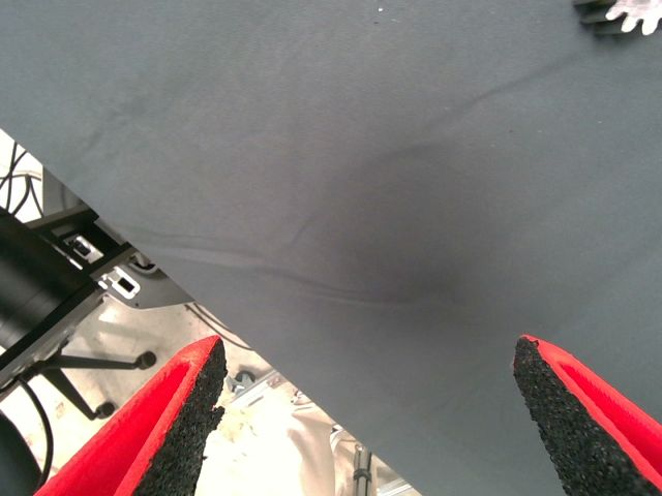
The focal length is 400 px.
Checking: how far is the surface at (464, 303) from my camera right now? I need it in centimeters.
24.2 cm.

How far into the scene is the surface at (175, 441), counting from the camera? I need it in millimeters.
70 mm.

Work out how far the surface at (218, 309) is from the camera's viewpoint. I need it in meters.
That's 0.268 m.

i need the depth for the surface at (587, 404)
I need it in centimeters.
Around 7.2 cm.

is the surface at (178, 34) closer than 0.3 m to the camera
yes

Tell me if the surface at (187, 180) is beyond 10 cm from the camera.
yes

